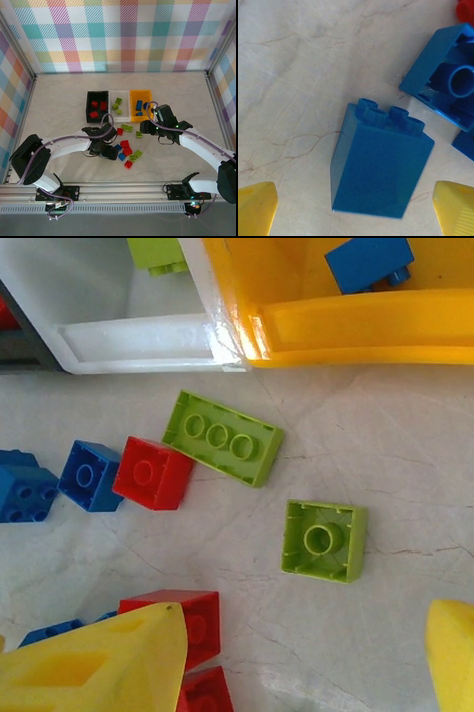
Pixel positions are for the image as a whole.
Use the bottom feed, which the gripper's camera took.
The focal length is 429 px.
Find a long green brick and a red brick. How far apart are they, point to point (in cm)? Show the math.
Long green brick: pixel (223, 438), depth ≈ 22.3 cm
Red brick: pixel (153, 473), depth ≈ 22.2 cm
Offset in the image plane ≈ 4.0 cm
Depth offset = 22.3 - 22.2 = 0.1 cm
Distance = √(offset in the image plane² + depth offset²) = √(4.0² + 0.1²) = 4.0 cm
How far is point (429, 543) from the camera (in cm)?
18.5
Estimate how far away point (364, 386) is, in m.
0.203
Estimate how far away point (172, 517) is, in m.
0.242
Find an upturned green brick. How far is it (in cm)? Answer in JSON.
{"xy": [324, 539], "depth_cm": 19.1}
